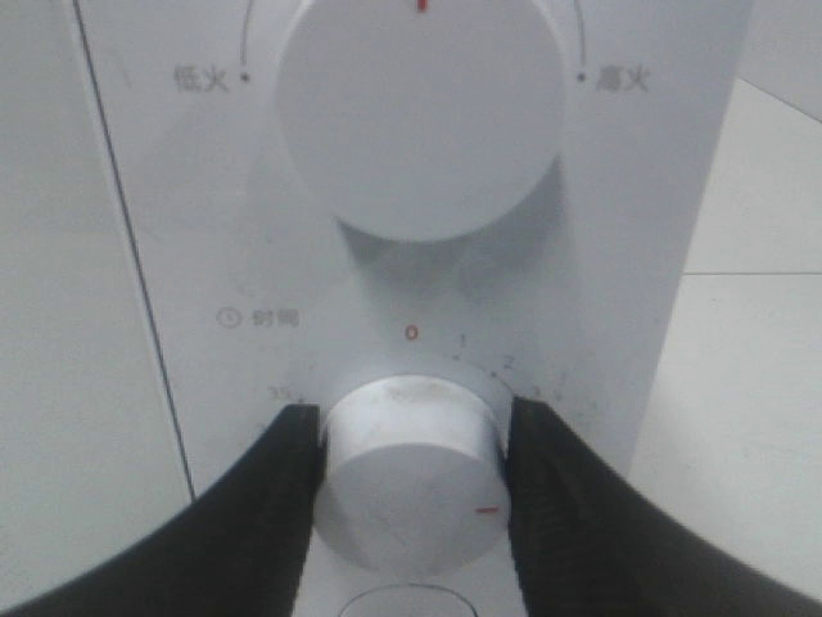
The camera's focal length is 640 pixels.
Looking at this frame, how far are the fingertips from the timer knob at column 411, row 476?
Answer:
0.010 m.
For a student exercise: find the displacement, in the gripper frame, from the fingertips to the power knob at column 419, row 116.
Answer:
Right 0.000 m / up 0.063 m / back 0.020 m.
